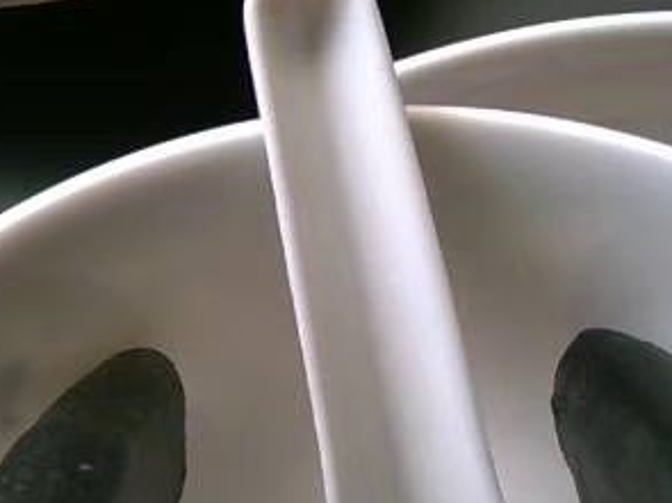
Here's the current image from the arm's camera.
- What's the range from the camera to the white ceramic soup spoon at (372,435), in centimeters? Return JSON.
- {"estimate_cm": 9.4}
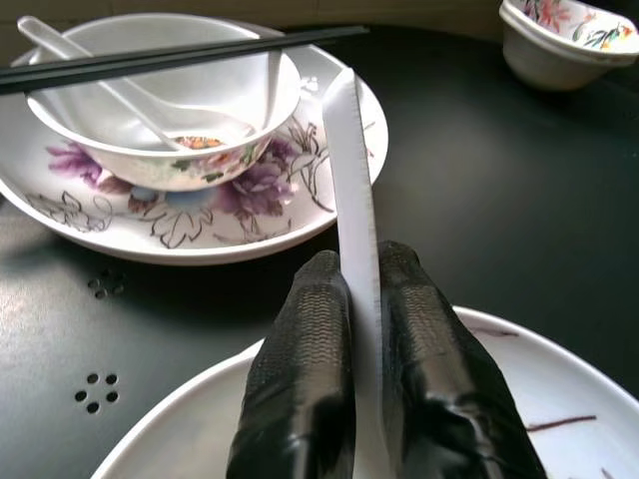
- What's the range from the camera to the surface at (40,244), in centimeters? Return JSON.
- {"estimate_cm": 19.6}
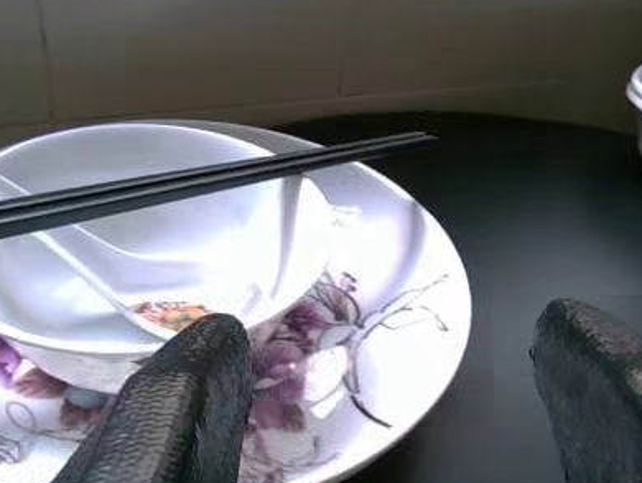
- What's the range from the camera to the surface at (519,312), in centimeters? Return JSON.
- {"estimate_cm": 29.7}
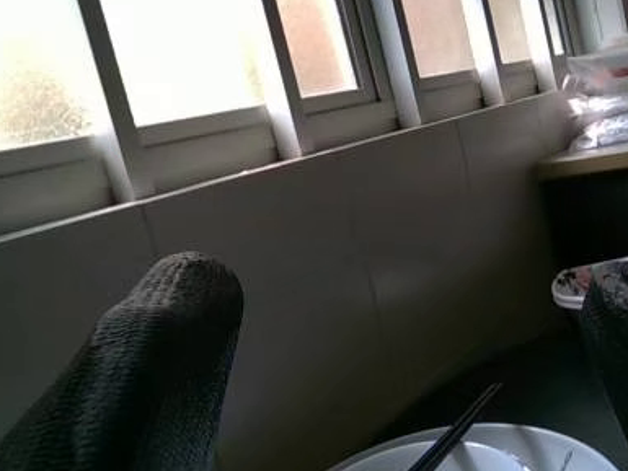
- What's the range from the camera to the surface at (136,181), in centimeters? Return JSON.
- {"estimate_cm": 51.3}
